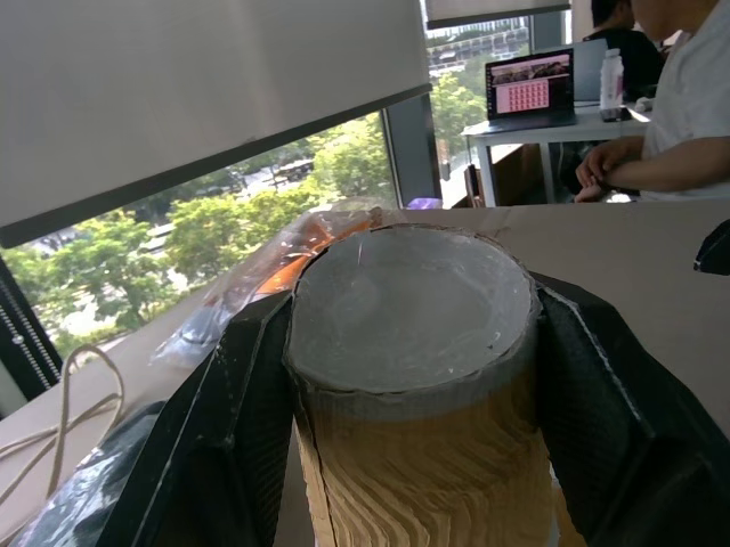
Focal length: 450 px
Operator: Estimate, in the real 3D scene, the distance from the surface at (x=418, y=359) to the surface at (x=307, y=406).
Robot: 2.1 cm
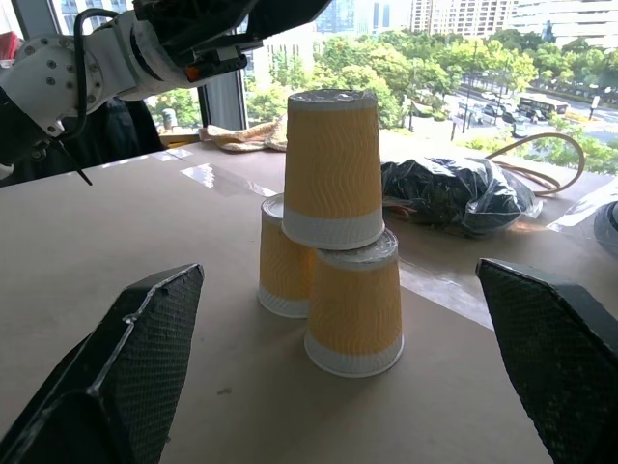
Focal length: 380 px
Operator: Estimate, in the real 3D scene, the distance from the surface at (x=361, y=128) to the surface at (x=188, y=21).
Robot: 11.6 cm
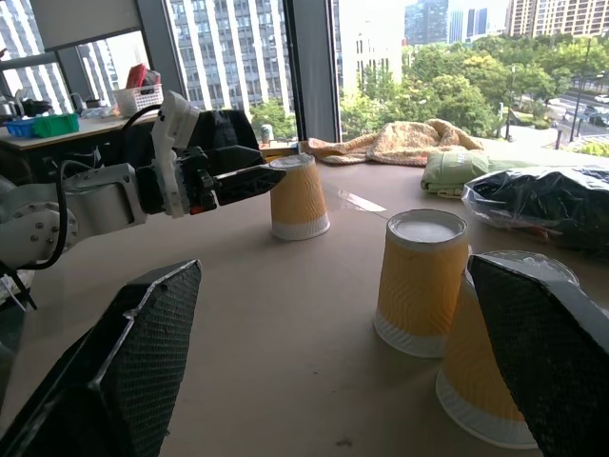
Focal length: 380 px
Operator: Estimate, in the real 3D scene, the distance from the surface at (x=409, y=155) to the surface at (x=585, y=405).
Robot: 62.4 cm
